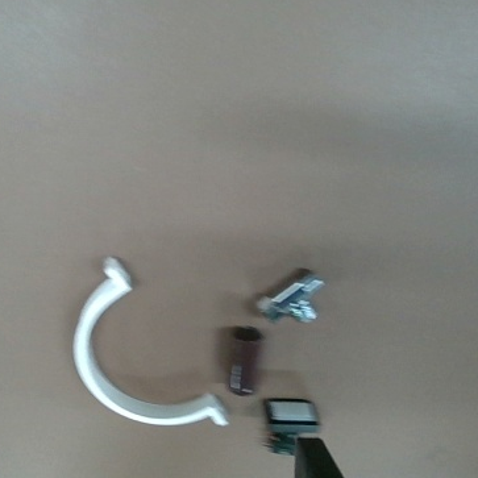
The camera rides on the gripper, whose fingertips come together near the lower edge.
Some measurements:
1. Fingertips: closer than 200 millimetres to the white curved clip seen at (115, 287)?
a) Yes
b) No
b) No
